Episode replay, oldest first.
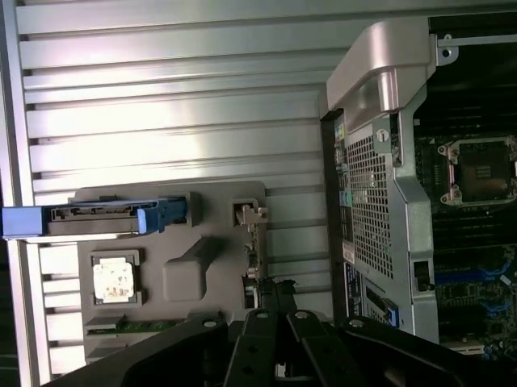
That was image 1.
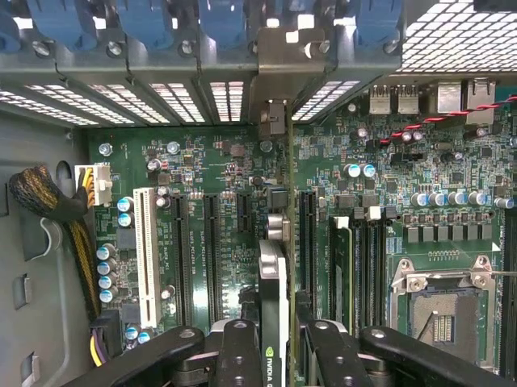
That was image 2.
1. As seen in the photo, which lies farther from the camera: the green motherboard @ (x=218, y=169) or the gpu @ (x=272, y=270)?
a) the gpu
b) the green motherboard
b)
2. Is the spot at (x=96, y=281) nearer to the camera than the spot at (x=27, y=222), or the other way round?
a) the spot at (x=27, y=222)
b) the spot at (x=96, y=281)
a)
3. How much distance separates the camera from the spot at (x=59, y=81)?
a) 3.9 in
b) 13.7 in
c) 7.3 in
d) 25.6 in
a)
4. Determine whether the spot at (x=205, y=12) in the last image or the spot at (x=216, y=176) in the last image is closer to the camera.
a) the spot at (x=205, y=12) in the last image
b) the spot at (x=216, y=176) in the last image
a)
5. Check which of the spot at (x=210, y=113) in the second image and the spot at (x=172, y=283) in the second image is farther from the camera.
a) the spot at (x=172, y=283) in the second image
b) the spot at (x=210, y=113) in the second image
a)
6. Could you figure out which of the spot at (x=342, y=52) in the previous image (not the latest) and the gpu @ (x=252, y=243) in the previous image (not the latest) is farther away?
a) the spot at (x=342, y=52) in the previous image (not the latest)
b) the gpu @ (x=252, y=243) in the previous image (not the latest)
a)
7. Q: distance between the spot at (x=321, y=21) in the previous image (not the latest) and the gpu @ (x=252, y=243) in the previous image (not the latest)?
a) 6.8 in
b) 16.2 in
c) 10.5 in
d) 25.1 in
c)
